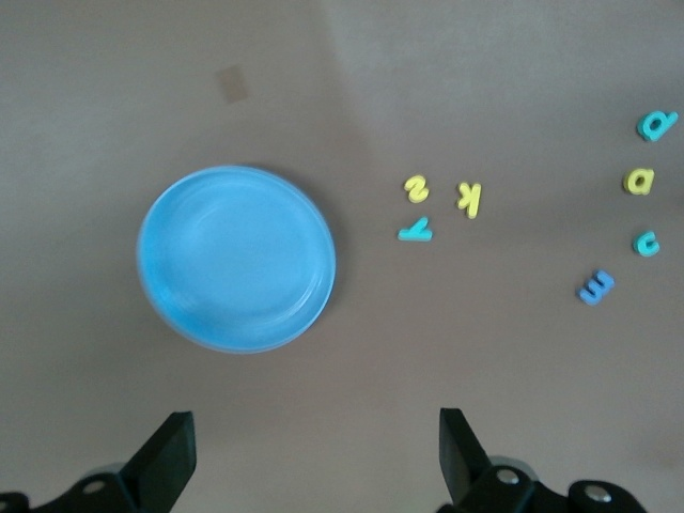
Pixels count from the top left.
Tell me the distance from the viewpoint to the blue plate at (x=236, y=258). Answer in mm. About 439 mm.
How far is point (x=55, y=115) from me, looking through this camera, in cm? About 39.3 cm.
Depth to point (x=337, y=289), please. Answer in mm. About 459 mm.
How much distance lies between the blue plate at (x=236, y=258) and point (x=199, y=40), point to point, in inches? About 8.2 in.
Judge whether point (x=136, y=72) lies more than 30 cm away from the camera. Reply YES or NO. YES.
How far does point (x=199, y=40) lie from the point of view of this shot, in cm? About 37.5 cm.
